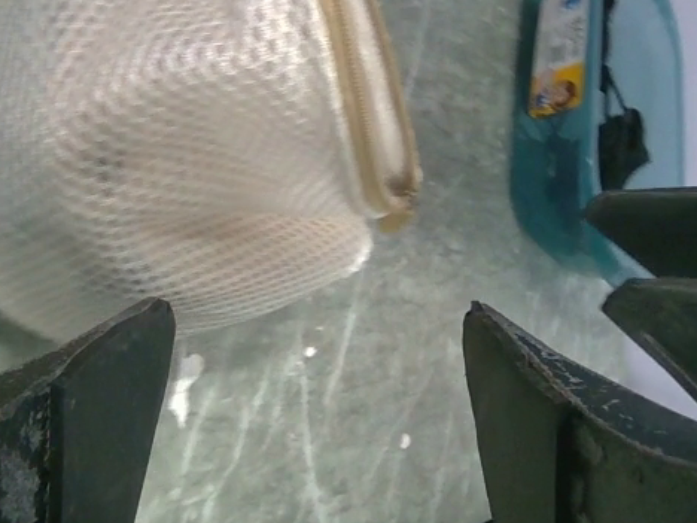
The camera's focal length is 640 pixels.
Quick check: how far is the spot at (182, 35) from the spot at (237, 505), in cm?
23.9 cm

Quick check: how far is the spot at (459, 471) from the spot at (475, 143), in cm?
25.5 cm

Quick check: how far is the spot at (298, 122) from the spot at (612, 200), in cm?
12.6 cm

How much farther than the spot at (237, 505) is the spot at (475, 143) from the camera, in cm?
Approximately 20.4 cm.

